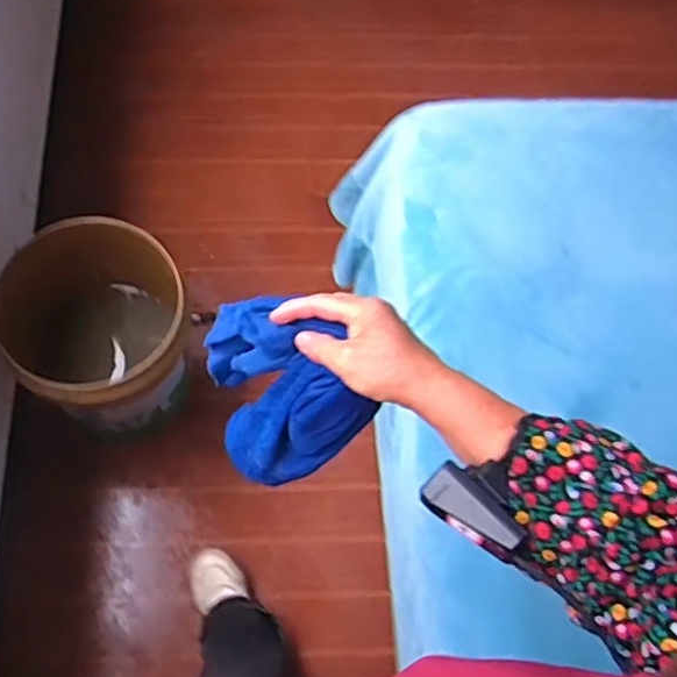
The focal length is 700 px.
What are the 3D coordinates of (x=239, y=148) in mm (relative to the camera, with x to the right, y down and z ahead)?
(-244, -457, 1699)

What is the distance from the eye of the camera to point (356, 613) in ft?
4.139

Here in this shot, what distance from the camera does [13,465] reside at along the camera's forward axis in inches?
51.19

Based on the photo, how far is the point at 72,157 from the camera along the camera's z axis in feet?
5.289

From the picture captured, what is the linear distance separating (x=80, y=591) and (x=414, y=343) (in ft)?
3.506

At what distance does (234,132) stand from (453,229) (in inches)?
34.16

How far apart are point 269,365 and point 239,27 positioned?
1575 millimetres

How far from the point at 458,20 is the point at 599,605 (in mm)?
1781

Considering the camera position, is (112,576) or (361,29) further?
(361,29)

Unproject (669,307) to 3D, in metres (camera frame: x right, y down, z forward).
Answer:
(0.475, -0.042, 1.055)

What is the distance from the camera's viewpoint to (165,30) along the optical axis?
1.861 m

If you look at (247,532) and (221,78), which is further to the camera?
(221,78)

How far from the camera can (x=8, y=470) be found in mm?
1290

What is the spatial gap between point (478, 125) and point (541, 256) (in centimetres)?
27.6

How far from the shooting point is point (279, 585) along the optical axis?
1297 mm

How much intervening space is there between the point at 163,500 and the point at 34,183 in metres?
0.757

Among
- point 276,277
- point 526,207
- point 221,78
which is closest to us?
point 526,207

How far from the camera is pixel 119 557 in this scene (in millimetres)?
1314

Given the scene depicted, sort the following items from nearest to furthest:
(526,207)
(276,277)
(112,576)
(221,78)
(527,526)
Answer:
(527,526), (526,207), (112,576), (276,277), (221,78)

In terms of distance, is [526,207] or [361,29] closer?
[526,207]

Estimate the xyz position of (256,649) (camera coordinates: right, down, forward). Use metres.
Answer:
(-0.126, 0.477, 1.038)

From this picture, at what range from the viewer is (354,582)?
4.211 feet

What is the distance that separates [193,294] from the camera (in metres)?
1.536
